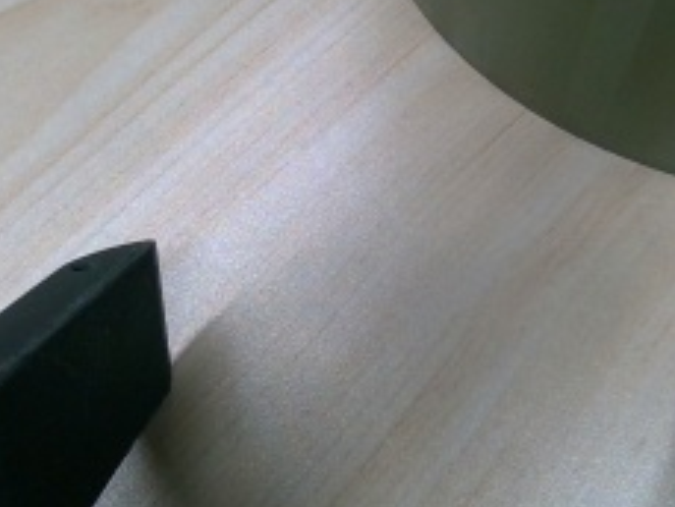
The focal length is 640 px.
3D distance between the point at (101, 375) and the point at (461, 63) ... 8.5 centimeters.
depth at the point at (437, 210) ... 10.9 centimeters.
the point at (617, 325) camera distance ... 9.8 centimeters.
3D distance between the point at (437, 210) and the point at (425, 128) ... 1.7 centimeters.
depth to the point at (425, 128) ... 11.6 centimeters.
